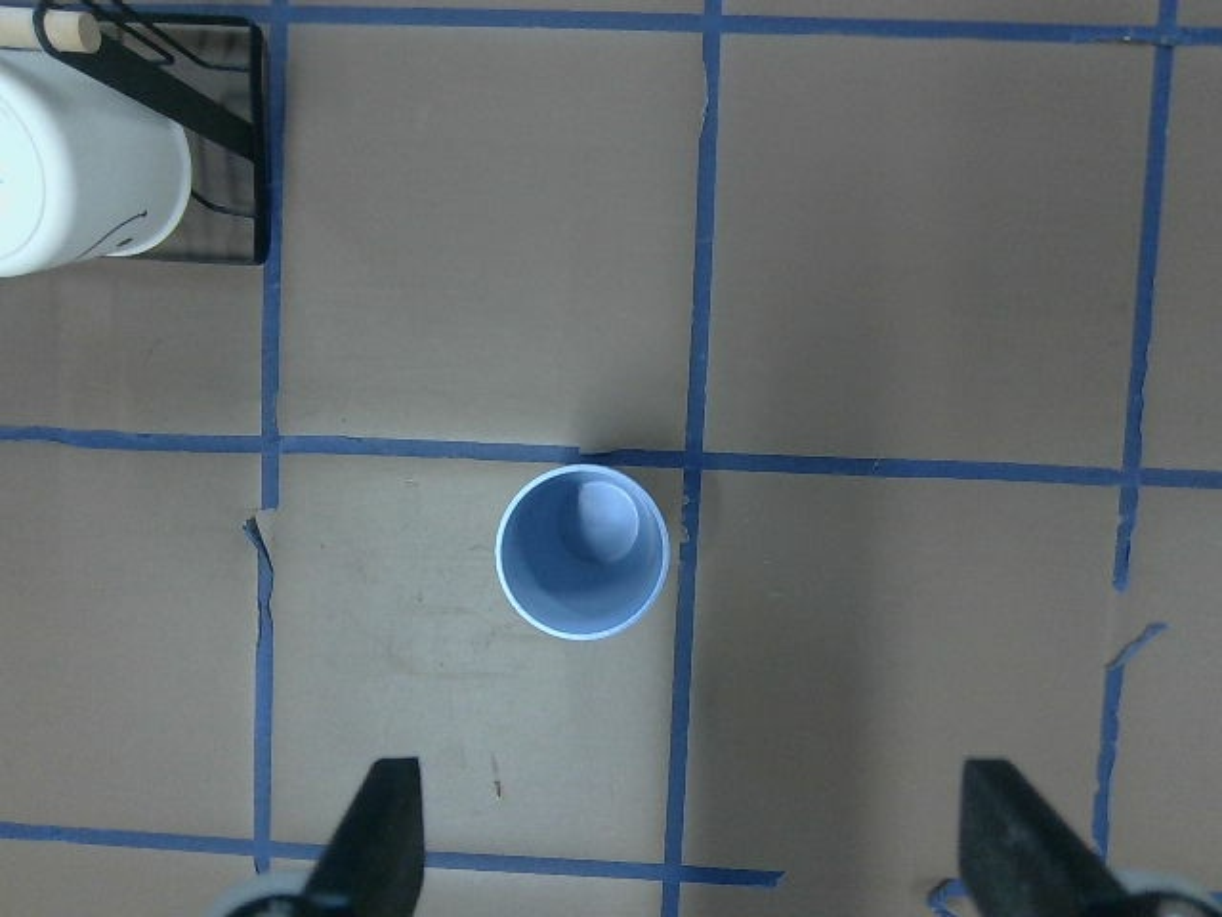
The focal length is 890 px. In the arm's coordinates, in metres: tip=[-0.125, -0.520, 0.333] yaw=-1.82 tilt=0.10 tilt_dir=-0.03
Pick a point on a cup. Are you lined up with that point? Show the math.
Cup: pixel (583, 556)
Spot straight below the gripper: (660, 578)
Error right in the picture ≈ -0.042 m
Error up in the picture ≈ -0.002 m
Picture right, in the arm's axes = (cos(yaw), sin(yaw)) = (cos(-1.82), sin(-1.82)) = (-0.247, -0.969)
Picture up, in the arm's axes = (-sin(yaw), cos(yaw)) = (0.969, -0.247)
Move = error right * picture right + error up * picture up = -0.042 * (-0.247, -0.969) + (-0.002) * (0.969, -0.247) = (0.008, 0.041) m
Goal = tip + move = (-0.125, -0.520) + (0.008, 0.041) = (-0.117, -0.479) m
Distance to move = sqrt(0.008^2 + 0.041^2) = 0.042 m
Lined up (within 0.02 m)? 0.042 >= 0.02, so no
